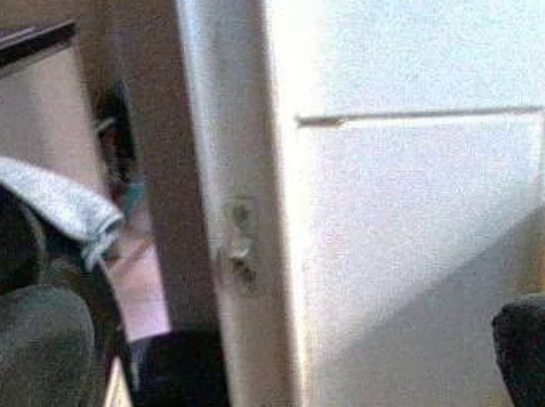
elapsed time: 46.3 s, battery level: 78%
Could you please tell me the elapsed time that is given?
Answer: The elapsed time is 46.3 s.
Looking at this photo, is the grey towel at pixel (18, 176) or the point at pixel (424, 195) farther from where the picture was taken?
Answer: Between the point at pixel (424, 195) and the grey towel at pixel (18, 176), the one that lies farther from the camera is the point at pixel (424, 195).
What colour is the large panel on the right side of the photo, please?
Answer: White
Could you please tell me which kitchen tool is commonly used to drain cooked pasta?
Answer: A colander
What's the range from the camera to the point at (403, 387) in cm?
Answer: Looking through the camera, the point at (403, 387) is about 39.0 cm away.
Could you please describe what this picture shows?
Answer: A grainy indoor view shows the edge of an open white door with a metal latch, a cloth draped over something dark on the left, and dark gripper parts at the sides.
